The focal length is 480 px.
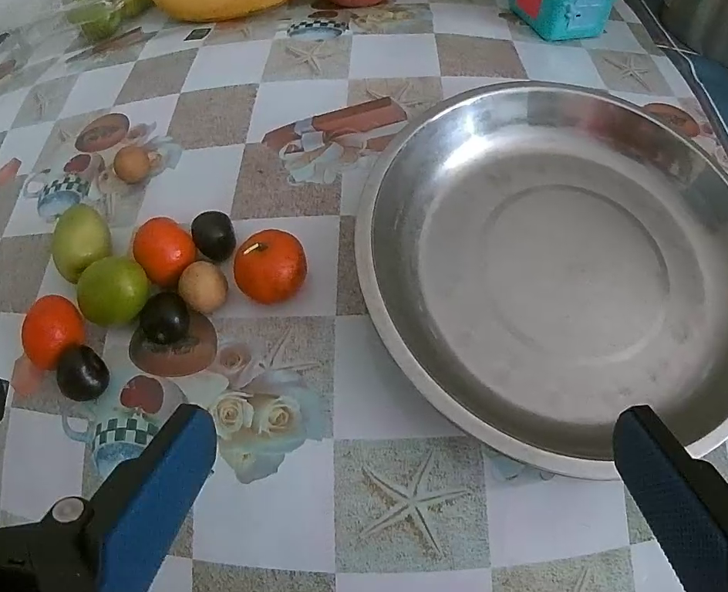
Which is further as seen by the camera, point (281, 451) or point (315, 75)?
point (315, 75)

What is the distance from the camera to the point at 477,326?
0.22m

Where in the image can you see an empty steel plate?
(568,276)

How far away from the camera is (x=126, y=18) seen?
1.281ft

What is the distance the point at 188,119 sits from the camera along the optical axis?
306mm

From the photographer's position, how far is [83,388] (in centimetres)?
20.4

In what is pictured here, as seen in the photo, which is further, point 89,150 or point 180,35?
point 180,35

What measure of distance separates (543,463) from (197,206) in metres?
0.23

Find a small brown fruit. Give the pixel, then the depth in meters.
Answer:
(203, 285), 0.221 meters

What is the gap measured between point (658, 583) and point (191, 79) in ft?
1.43

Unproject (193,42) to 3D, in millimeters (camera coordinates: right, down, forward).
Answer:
(-155, -218, 353)

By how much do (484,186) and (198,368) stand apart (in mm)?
184

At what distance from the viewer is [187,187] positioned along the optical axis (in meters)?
0.28

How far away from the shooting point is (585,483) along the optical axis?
183 mm

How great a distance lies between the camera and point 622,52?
32.2 cm

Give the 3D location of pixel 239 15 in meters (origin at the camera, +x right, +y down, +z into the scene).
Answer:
(-0.118, -0.248, 0.362)

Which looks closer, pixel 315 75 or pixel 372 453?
pixel 372 453

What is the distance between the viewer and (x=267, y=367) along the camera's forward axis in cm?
22.1

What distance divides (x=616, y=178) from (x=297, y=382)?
0.22 meters
